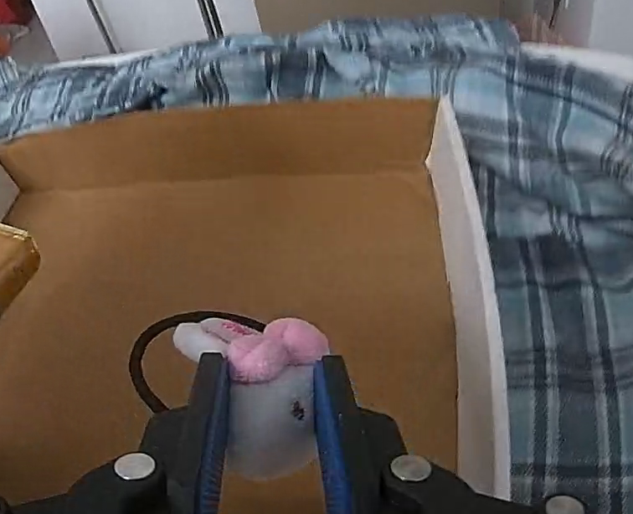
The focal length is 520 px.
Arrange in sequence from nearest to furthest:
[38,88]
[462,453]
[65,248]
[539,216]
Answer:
[462,453]
[539,216]
[65,248]
[38,88]

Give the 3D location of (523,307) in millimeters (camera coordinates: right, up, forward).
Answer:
(80, -20, 187)

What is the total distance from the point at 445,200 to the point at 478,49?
0.419 ft

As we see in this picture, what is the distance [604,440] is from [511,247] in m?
0.09

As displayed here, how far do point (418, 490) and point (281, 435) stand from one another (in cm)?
4.5

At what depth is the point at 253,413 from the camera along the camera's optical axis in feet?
0.36

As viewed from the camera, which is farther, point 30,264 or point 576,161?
point 576,161

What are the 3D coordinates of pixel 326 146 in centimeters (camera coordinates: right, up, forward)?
(0.5, 5.0, 22.8)

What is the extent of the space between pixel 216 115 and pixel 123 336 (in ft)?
0.35

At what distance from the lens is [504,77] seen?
23.6 centimetres

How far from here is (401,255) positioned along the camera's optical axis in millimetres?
207

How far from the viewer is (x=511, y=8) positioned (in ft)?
4.73

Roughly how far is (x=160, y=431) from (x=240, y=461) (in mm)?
33

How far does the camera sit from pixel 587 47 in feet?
3.49

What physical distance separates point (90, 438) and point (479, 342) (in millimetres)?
141

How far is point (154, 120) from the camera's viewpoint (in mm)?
225

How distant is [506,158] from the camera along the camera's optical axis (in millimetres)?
226

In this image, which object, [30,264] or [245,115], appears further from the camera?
[245,115]

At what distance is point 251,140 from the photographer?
0.23 metres

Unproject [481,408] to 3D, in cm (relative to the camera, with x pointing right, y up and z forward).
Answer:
(4.7, -4.2, 13.6)

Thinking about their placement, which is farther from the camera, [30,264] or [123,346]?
[123,346]

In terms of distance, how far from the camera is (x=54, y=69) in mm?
343

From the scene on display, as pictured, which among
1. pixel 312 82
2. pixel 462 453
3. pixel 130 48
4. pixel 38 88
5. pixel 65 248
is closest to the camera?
pixel 462 453
